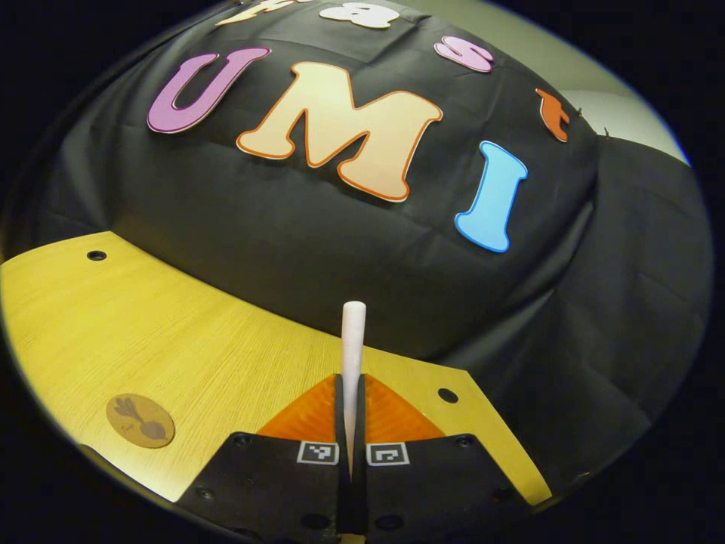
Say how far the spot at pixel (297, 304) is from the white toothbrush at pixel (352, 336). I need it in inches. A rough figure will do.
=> That's roughly 15 inches.
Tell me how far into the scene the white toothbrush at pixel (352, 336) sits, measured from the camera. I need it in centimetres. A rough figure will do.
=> Somewhere near 14 centimetres.
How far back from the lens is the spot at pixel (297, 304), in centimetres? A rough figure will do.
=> About 50 centimetres.
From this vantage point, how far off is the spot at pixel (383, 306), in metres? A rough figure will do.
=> 0.52 metres.
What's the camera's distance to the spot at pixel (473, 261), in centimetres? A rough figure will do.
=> 50 centimetres.
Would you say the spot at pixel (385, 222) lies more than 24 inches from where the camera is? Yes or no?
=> no
